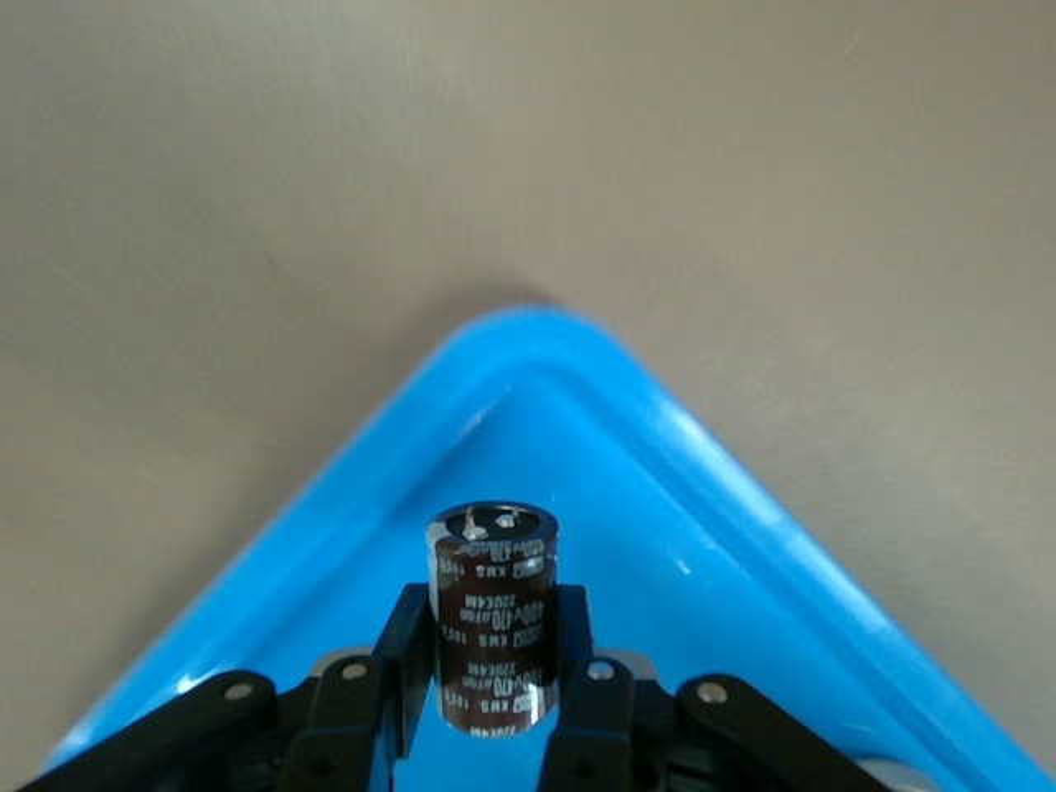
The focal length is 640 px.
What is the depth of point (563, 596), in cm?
15.3
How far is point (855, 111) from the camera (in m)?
0.194
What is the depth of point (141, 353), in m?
0.218
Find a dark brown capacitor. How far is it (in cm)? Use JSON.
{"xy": [490, 619], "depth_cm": 14.0}
